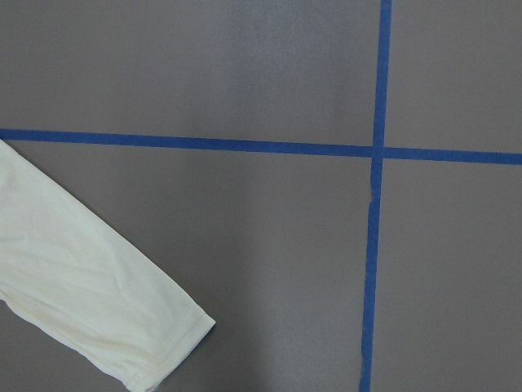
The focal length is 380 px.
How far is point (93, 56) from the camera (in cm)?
34.6
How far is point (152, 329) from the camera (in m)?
0.34
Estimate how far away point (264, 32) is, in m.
0.34
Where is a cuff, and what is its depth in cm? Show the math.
Position in the image: (181, 346)
Opposite edges: (163, 347), (180, 363)
Apparent size = sqrt((180 - 163)**2 + (363 - 347)**2) = 23 px
True size ~ 2.1 cm
Depth = focal length * true size / apparent size = 380 * 2.1 / 23 = 34.7 cm
